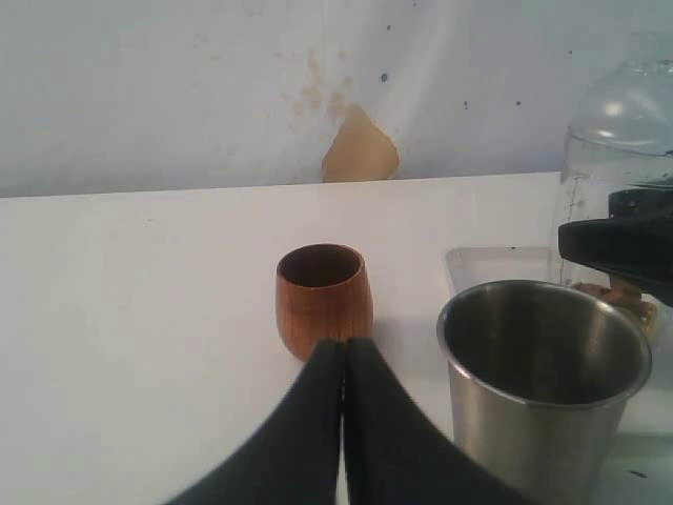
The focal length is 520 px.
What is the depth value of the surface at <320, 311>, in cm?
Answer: Roughly 35.9 cm from the viewpoint.
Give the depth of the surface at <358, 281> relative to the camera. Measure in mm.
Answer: I'd say 366 mm.
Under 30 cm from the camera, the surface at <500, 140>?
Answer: No
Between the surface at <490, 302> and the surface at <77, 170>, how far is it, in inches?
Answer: Roughly 25.0 in.
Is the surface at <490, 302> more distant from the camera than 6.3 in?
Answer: Yes
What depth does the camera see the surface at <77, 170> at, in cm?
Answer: Around 73.3 cm.
